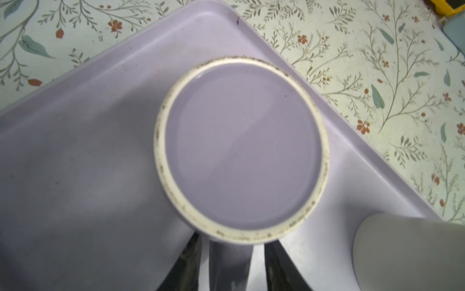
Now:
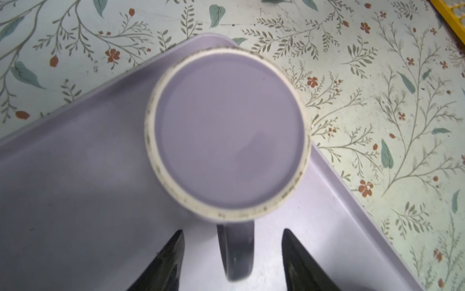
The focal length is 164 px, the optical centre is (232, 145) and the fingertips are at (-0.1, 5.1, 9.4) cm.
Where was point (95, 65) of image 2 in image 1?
[99, 35]
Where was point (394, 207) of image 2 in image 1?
[391, 141]
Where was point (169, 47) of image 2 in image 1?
[167, 16]
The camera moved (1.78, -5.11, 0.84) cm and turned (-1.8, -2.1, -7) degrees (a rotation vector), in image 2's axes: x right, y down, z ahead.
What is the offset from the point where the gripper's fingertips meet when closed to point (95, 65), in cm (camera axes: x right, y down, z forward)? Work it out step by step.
Match in image 1: (99, 35)
Lens distortion: small
With the camera's turn undone = (99, 35) rotated by (1.8, 2.1, 7) degrees = (120, 15)
Shift in y = 15 - 65 = -50 px
Pixels from centre = 15 - 145 = -130 px
Depth = (focal length * move down - pixels from centre * move ahead) / shift = (164 * (-5.11) - (-130) * 0.84) / (-50) = (-838.04 - (-109.2)) / (-50) = -728.84 / (-50) = 14.6 cm
Right of the camera ~ -12.3 cm
Down from the camera ~ -6.7 cm
From the fingertips = (right, down, depth) - fingertips = (-12.3, -6.7, 14.6) - (-0.1, 5.1, 9.4) = (-12.2, -11.8, 5.2) cm
Would the fingertips close on that exact spot? no
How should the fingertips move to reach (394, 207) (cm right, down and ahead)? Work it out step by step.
Match in image 1: (391, 141)
Lens distortion: small, but non-square pixels can throw off triangulation
Estimated depth ~ 18.1 cm
Right of the camera ~ 18.0 cm
Down from the camera ~ 6.5 cm
From the fingertips = (right, down, depth) - fingertips = (18.0, 6.5, 18.1) - (-0.1, 5.1, 9.4) = (18.1, 1.4, 8.7) cm
Would the fingertips close on that exact spot? no
